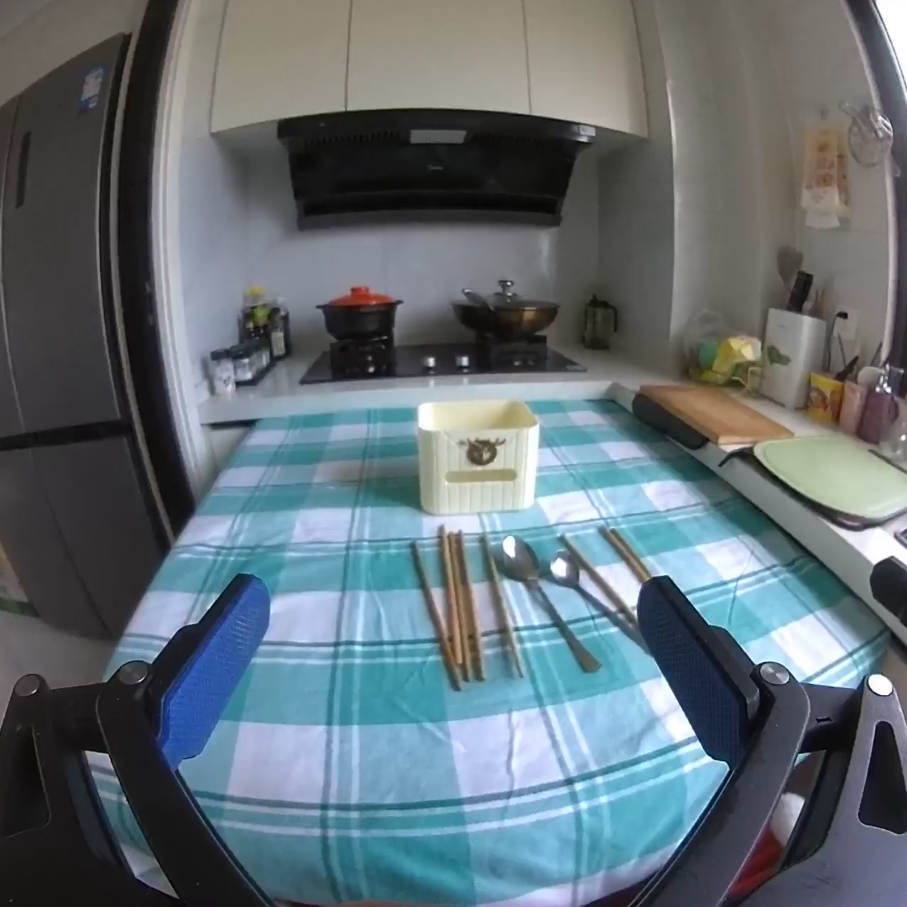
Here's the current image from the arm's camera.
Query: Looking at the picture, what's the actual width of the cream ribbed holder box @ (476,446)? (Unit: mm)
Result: about 158 mm
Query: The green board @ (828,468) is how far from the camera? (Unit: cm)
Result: about 54.1 cm
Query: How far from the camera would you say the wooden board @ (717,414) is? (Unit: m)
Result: about 0.754 m
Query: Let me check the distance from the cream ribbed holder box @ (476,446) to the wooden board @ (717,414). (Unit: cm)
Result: about 53.2 cm
